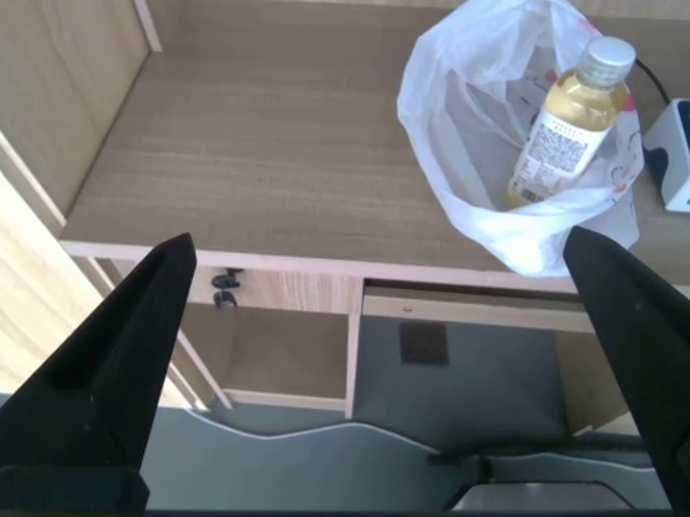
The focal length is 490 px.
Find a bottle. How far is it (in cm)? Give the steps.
Position in the image: (585, 102)
Edge pixels: (542, 107), (600, 142)
Size in pixels = sqrt((600 - 542)^2 + (142 - 107)^2) = 68 px
Physical size: about 5.7 cm
Depth = focal length * physical size / size in pixels = 490 * 5.7 / 68 = 41.1 cm
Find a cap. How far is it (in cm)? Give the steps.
Position in the image: (607, 59)
Edge pixels: (594, 85), (618, 38)
Size in pixels = sqrt((618 - 594)^2 + (85 - 38)^2) = 53 px
Physical size: about 4.0 cm
Depth = focal length * physical size / size in pixels = 490 * 4.0 / 53 = 37.0 cm
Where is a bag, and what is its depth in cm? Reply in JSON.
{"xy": [490, 56], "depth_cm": 59.6}
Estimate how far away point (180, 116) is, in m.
0.596
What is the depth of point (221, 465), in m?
1.034
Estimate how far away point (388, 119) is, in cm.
59.8
